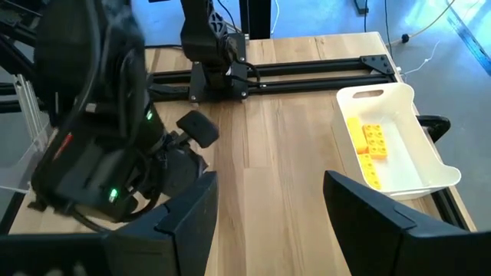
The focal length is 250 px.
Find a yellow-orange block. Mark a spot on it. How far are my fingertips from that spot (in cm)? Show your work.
Where the fingertips would meet: pixel (274, 180), depth ~ 10.9 cm
Yellow-orange block: pixel (362, 146), depth ~ 43.6 cm
Forward = object depth - fingertip depth = 43.6 - 10.9 = 32.7 cm
Right of the fingertips ~ 18.7 cm
Down from the fingertips ~ -0.4 cm
Distance = sqrt(forward**2 + right**2 + down**2) = sqrt(32.7**2 + 18.7**2 + (-0.4)**2) = 37.7 cm
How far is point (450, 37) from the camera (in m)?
1.89
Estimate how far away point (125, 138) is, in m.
0.20
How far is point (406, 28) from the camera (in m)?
1.97
